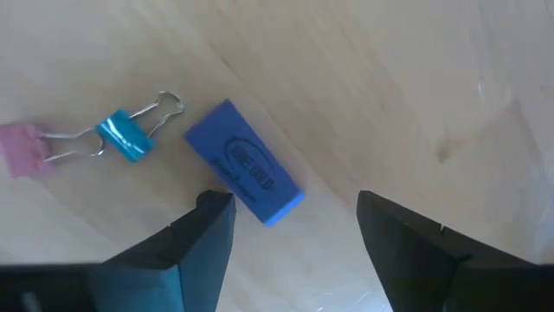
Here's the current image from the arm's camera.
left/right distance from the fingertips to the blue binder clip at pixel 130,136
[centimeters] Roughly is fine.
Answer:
Left by 5 centimeters.
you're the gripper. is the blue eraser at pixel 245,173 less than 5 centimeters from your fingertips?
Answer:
Yes.
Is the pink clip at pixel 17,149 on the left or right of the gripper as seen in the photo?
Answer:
Left.
